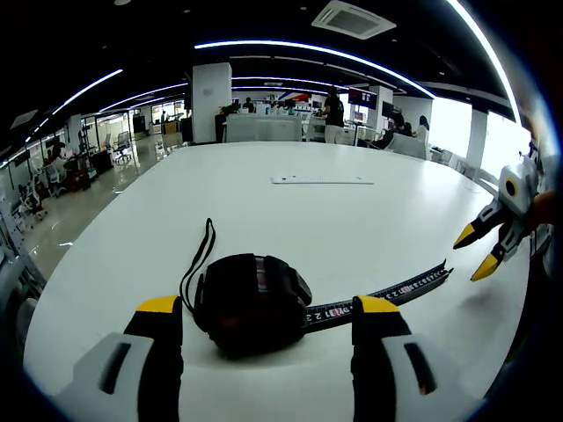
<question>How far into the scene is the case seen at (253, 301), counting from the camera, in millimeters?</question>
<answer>The distance from the camera to the case seen at (253, 301) is 100 millimeters.</answer>
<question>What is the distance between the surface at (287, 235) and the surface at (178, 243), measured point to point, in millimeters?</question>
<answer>Between the surface at (287, 235) and the surface at (178, 243), the distance is 167 millimeters.</answer>
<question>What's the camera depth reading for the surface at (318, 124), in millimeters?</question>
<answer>From where the picture was taken, the surface at (318, 124) is about 2904 millimeters away.</answer>
